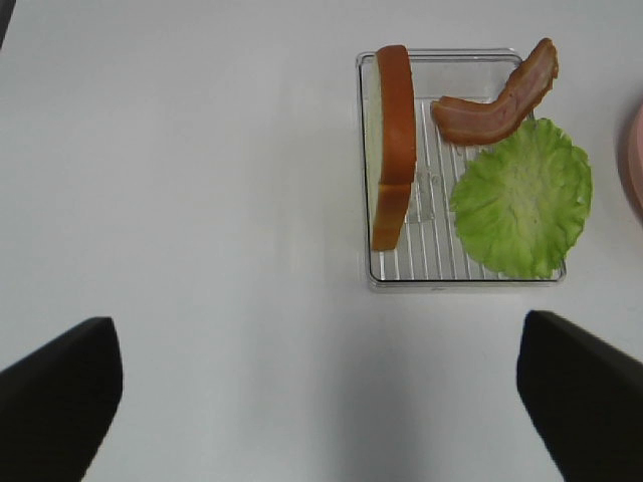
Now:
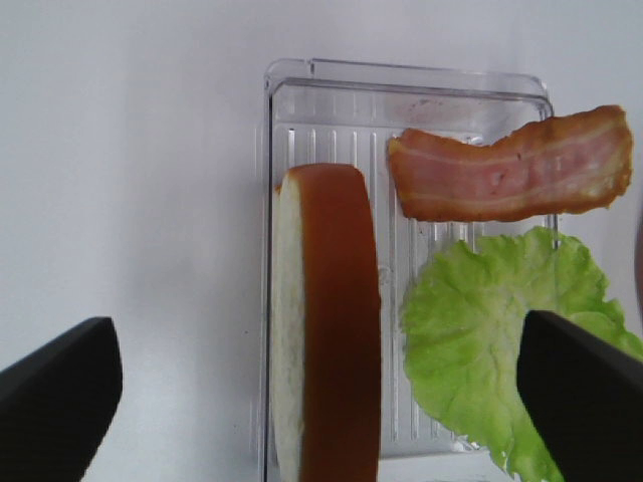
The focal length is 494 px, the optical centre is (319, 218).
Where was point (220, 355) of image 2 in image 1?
[336, 224]
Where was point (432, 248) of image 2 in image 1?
[466, 162]
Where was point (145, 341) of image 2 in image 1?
[293, 216]
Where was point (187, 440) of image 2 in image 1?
[319, 271]
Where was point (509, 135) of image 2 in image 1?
[504, 87]
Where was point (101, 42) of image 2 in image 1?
[267, 70]
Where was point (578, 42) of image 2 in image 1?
hidden
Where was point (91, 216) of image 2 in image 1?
[263, 151]
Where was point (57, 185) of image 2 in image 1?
[245, 137]
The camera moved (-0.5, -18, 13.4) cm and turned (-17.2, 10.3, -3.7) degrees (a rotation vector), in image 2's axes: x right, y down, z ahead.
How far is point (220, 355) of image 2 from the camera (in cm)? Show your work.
Match in image 1: (336, 224)
Lens distortion: small
Without the rotation = (336, 224) rotated by (17.2, -10.3, 3.7) degrees = (249, 69)
Disparity in y = 69 − 355 = -286 px
Pixels from centre = 69 − 218 = -149 px
Depth = (focal length × move down − pixels from centre × move ahead) ÷ disparity = (494 × (-18) − (-149) × 13.4) ÷ (-286) = (-8892 − (-1996.6)) ÷ (-286) = -6895.4 ÷ (-286) = 24.1 cm
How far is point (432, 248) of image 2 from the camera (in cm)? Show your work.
Match in image 1: (466, 162)
Lens distortion: small
Without the rotation = (466, 162) rotated by (17.2, -10.3, 3.7) degrees = (389, 14)
Disparity in y = 14 − 248 = -234 px
Pixels from centre = 14 − 218 = -204 px
Depth = (focal length × move down − pixels from centre × move ahead) ÷ disparity = (494 × (-18) − (-204) × 13.4) ÷ (-234) = (-8892 − (-2733.6)) ÷ (-234) = -6158.4 ÷ (-234) = 26.3 cm
